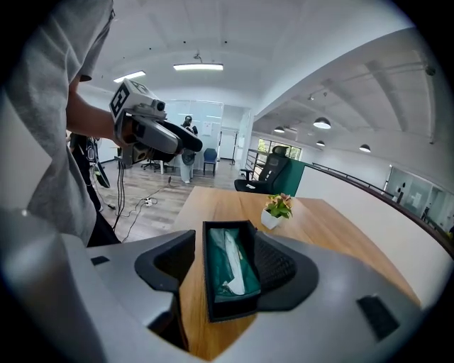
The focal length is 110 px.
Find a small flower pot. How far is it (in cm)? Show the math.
Pixel: (270, 222)
Edge pixels: (261, 216), (278, 224)
Apparent size = sqrt((278 - 261)**2 + (224 - 216)**2) = 19 px
Real size ~ 6.9 cm
Depth = focal length * real size / apparent size = 110 * 6.9 / 19 = 39.9 cm
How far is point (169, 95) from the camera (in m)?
2.867
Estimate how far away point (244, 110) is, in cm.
375.5
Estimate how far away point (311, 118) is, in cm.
366.9
